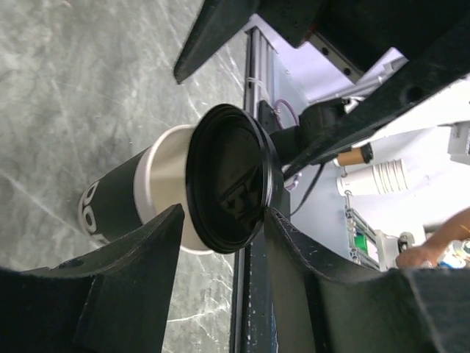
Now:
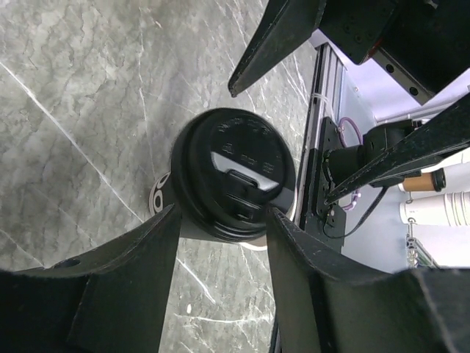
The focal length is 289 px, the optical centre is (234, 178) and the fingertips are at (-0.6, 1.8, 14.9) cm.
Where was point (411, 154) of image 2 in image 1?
[353, 128]
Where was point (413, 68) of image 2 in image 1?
[346, 50]
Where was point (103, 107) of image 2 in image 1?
[6, 102]
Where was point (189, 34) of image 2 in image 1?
[106, 15]
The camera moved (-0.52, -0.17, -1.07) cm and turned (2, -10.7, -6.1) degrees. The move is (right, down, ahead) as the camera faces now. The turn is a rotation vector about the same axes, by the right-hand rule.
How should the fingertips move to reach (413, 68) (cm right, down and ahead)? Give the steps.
Match in image 1: (346, 50)
Lens distortion: too large to triangulate
Depth ≈ 16.7 cm
Right of the camera ≈ 10.6 cm
Down from the camera ≈ -6.5 cm
Offset = (right, down, depth) - fingertips = (10.6, -6.5, 16.7) - (-0.6, 1.8, 14.9) = (11.2, -8.3, 1.8) cm
Is that point where the fingertips would close? no
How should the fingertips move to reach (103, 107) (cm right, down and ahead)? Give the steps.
Match in image 1: (6, 102)
Lens distortion: small, but the shift is too small to rely on once the turn is undone
Depth ≈ 24.6 cm
Right of the camera ≈ -11.3 cm
Down from the camera ≈ -6.1 cm
Offset = (right, down, depth) - fingertips = (-11.3, -6.1, 24.6) - (-0.6, 1.8, 14.9) = (-10.7, -7.9, 9.7) cm
Is that point where the fingertips would close? no
